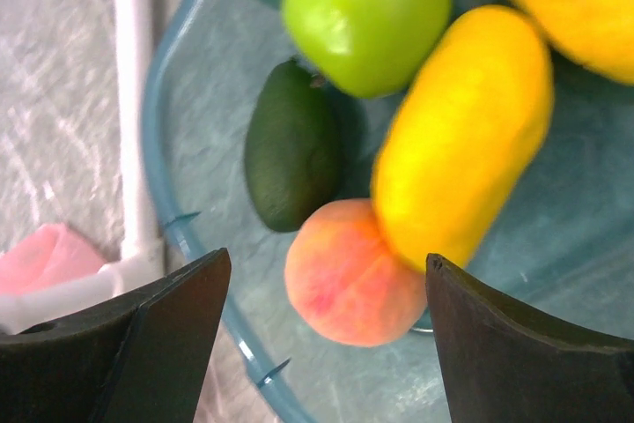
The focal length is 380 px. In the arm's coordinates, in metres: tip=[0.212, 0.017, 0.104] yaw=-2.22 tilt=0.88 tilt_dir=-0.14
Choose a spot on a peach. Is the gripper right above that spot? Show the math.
Peach: at (351, 278)
Spot straight below the gripper: (368, 239)
Gap right in the image: about -0.005 m
Gap up in the image: about -0.017 m
Image right, in the arm's axes = (cos(yaw), sin(yaw)) = (cos(-2.22), sin(-2.22)) = (-0.605, -0.797)
Image up, in the arm's axes = (-sin(yaw), cos(yaw)) = (0.797, -0.605)
Move = gap right * image right + gap up * image up = -0.005 * (-0.605, -0.797) + (-0.017) * (0.797, -0.605) = (-0.011, 0.014) m
New position = tip + move = (0.212, 0.017) + (-0.011, 0.014) = (0.201, 0.031) m
Distance to move = sqrt((-0.011)^2 + 0.014^2) = 0.018 m
Lined up (within 0.02 m)? 0.018 < 0.02, so yes
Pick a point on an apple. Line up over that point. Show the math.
Apple: at (364, 40)
Spot straight below the gripper: (368, 239)
Gap right in the image: about 0.001 m
Gap up in the image: about 0.088 m
Image right, in the arm's axes = (cos(yaw), sin(yaw)) = (cos(-2.22), sin(-2.22)) = (-0.605, -0.797)
Image up, in the arm's axes = (-sin(yaw), cos(yaw)) = (0.797, -0.605)
Move = gap right * image right + gap up * image up = 0.001 * (-0.605, -0.797) + 0.088 * (0.797, -0.605) = (0.070, -0.054) m
New position = tip + move = (0.212, 0.017) + (0.070, -0.054) = (0.282, -0.037) m
Distance to move = sqrt(0.070^2 + (-0.054)^2) = 0.088 m
Lined up before the move (within 0.02 m)? 0.088 >= 0.02, so no
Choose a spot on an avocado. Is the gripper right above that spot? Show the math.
Avocado: at (292, 145)
Spot straight below the gripper: (368, 239)
Gap right in the image: about -0.049 m
Gap up in the image: about 0.045 m
Image right, in the arm's axes = (cos(yaw), sin(yaw)) = (cos(-2.22), sin(-2.22)) = (-0.605, -0.797)
Image up, in the arm's axes = (-sin(yaw), cos(yaw)) = (0.797, -0.605)
Move = gap right * image right + gap up * image up = -0.049 * (-0.605, -0.797) + 0.045 * (0.797, -0.605) = (0.066, 0.012) m
New position = tip + move = (0.212, 0.017) + (0.066, 0.012) = (0.278, 0.029) m
Distance to move = sqrt(0.066^2 + 0.012^2) = 0.067 m
Lined up (within 0.02 m)? 0.067 >= 0.02, so no
